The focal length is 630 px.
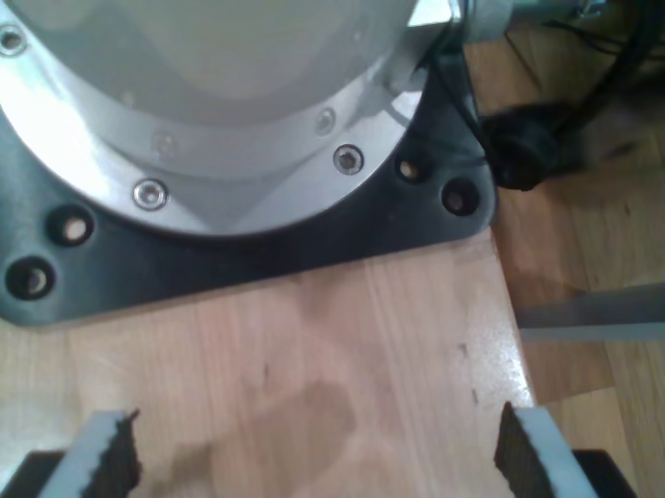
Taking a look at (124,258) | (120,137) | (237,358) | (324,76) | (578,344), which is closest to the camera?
(324,76)

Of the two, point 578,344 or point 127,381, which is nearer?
point 127,381

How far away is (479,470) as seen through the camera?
0.627 feet

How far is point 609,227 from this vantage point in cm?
108.3

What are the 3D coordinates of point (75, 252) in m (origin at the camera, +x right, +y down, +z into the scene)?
(-0.071, 0.000, 0.175)

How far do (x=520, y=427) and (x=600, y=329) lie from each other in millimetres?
424

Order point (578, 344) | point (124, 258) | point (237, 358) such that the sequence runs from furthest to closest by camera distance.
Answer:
point (578, 344) → point (237, 358) → point (124, 258)

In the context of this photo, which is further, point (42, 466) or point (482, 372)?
point (482, 372)

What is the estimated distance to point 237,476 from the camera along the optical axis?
179 mm

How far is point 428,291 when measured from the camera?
195 millimetres

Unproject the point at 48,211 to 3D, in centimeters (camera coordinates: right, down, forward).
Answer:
(-7.5, -1.1, 16.7)

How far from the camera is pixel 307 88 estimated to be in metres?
0.090

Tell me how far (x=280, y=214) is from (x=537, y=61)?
3.444 ft

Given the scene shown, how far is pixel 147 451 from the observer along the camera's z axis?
0.176m

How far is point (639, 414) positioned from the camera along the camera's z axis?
1024 millimetres

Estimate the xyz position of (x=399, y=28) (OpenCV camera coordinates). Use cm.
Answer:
(0.9, -3.0, 8.5)

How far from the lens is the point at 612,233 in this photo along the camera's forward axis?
3.553ft

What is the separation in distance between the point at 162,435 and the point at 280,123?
112 millimetres

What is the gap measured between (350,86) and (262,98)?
0.050 ft

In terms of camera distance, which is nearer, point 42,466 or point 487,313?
point 42,466

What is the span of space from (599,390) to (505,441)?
3.253ft

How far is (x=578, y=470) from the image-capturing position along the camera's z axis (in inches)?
4.13

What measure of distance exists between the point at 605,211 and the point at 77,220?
106.4 cm
